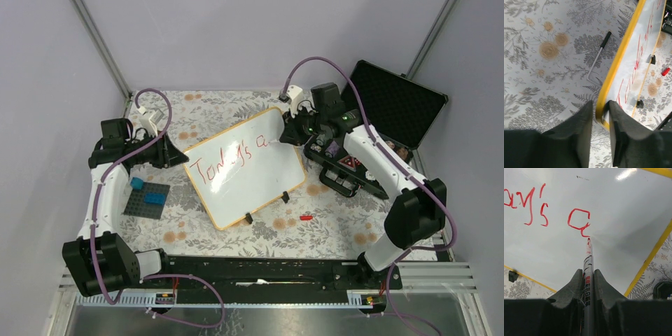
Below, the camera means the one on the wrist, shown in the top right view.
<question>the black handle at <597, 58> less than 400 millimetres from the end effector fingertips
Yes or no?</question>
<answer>Yes</answer>
